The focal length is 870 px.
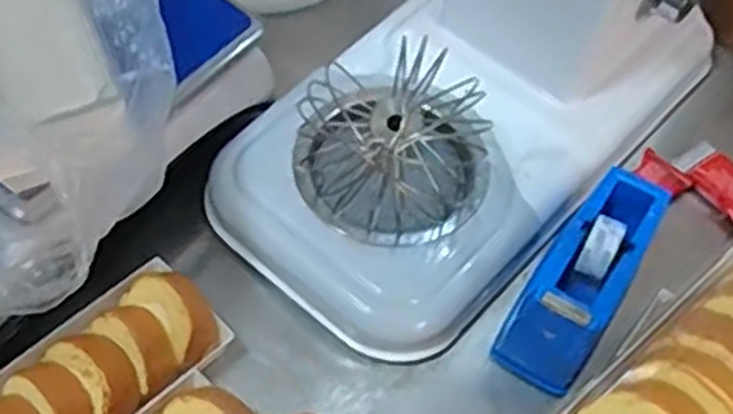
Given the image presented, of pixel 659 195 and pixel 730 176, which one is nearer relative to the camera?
pixel 659 195

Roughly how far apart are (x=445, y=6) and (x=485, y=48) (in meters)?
0.048

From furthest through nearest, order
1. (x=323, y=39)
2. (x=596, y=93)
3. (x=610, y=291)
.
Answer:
(x=323, y=39), (x=596, y=93), (x=610, y=291)

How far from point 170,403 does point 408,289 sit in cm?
17.8

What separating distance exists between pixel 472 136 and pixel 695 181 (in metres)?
0.183

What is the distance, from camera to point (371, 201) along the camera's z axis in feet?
2.059

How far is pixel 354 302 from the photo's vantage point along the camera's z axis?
611 millimetres

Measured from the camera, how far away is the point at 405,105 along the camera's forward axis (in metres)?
0.651

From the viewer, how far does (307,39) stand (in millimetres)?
834

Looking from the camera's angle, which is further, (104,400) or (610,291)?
(610,291)

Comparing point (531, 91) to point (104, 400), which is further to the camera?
point (531, 91)

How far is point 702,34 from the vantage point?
29.31 inches

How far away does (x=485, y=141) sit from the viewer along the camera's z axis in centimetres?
64.8

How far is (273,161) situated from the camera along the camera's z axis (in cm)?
63.7

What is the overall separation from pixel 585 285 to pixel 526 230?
67 millimetres

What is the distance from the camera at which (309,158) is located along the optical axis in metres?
0.642

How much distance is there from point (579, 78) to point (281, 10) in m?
0.264

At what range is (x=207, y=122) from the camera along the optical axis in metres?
0.630

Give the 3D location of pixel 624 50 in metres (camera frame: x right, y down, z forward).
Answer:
(0.194, -0.119, 0.710)

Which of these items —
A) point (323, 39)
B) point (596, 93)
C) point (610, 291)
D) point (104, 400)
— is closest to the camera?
point (104, 400)

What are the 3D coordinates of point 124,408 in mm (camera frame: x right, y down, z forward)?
(-154, 128, 536)

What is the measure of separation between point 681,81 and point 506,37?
0.138m

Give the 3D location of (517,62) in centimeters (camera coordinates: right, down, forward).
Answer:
(12.0, -11.6, 73.7)
